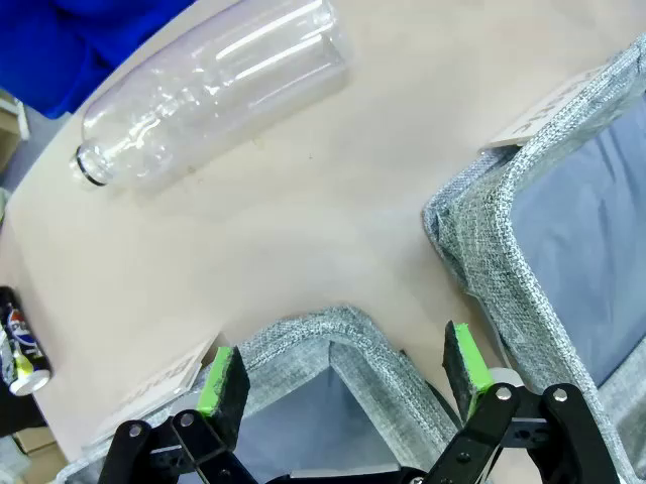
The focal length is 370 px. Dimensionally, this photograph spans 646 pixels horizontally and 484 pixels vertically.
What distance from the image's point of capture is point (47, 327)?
298mm

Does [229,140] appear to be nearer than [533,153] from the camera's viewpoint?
No

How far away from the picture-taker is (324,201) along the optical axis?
0.259 metres

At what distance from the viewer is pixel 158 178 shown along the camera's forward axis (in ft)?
0.938

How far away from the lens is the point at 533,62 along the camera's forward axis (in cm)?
24.0

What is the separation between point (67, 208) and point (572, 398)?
407mm

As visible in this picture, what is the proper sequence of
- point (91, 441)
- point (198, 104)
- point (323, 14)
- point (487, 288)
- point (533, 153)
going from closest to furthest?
point (533, 153), point (487, 288), point (323, 14), point (198, 104), point (91, 441)

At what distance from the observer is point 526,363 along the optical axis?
16.6cm

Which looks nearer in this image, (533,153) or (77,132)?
(533,153)

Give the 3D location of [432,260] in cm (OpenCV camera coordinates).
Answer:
(7.4, 0.9, 24.3)

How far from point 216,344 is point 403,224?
0.539 feet

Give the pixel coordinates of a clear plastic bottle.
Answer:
(213, 91)

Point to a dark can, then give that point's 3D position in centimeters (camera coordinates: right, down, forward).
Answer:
(20, 348), at (-31.0, 10.3, 26.9)

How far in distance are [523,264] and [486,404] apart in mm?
60

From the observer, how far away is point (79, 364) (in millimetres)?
287

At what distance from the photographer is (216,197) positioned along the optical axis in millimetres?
274

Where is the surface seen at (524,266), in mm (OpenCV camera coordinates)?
(74, 7, 122)

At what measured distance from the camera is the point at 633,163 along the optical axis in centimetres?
21.4

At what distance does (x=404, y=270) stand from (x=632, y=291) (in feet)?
0.614
